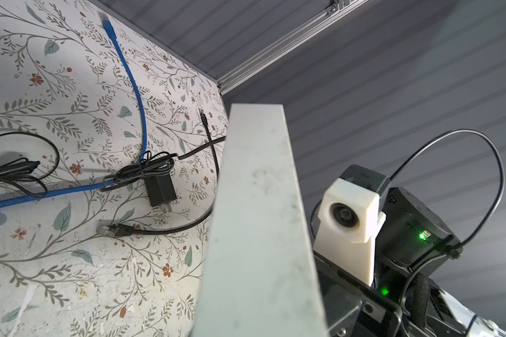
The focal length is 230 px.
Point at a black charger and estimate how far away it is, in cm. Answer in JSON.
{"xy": [159, 190], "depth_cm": 36.4}
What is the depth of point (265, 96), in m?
0.80
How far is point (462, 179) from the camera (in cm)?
56.8
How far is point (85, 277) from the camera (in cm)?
25.6
